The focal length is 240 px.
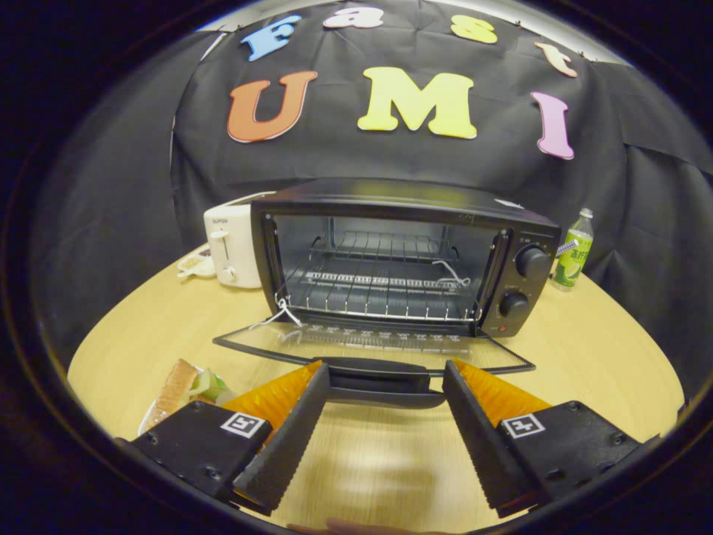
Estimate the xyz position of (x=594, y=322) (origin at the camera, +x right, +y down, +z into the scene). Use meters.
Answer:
(0.431, 0.114, 0.272)

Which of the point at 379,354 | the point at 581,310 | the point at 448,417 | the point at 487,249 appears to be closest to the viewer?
the point at 448,417

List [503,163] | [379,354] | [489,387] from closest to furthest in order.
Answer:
[489,387] < [379,354] < [503,163]

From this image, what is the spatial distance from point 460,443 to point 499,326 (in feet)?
0.560

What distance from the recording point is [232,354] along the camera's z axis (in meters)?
0.260

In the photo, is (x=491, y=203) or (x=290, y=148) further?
(x=290, y=148)

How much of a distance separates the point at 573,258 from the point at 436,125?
547 millimetres

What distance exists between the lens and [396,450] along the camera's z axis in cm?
14.7

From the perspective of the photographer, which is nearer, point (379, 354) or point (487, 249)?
point (487, 249)

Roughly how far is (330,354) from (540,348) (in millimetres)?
280

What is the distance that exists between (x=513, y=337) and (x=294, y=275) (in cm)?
32.5

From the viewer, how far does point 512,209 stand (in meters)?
0.223

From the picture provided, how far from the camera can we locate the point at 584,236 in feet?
1.024

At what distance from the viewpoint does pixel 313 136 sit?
607 millimetres

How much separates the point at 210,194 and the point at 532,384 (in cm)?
97.3

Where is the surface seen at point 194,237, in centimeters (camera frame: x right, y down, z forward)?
(-62.1, -13.5, 76.7)

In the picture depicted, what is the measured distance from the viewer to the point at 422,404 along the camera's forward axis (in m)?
0.125

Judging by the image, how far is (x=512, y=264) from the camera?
0.699ft

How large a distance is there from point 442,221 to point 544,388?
24.8cm

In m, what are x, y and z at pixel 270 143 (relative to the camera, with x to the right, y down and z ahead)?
(-0.276, -0.433, 0.620)

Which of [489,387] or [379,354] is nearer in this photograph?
[489,387]

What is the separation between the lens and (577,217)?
579 mm

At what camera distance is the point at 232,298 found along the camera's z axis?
380 mm
